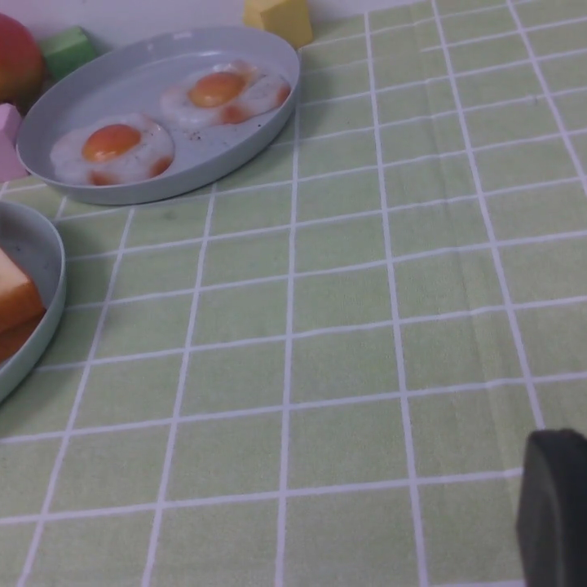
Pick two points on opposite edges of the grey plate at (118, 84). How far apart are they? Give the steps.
Physical size ≈ 18.6 cm
Edge pixels: (21, 160), (299, 75)
Size in pixels = √((299 − 21)² + (160 − 75)²) = 291 px
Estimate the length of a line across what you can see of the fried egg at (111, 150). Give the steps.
Physical size ≈ 8.2 cm
Edge pixels: (50, 159), (172, 142)
Size in pixels = √((172 − 50)² + (159 − 142)²) = 123 px
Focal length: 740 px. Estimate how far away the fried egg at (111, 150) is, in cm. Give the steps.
Depth = focal length × physical size ÷ size in pixels = 740 × 8.2 ÷ 123 = 49.3 cm
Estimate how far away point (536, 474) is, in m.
0.097
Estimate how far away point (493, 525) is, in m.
0.249
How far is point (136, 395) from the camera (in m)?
0.328
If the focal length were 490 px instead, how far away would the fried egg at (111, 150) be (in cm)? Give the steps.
Depth = focal length × physical size ÷ size in pixels = 490 × 8.2 ÷ 123 = 32.7 cm
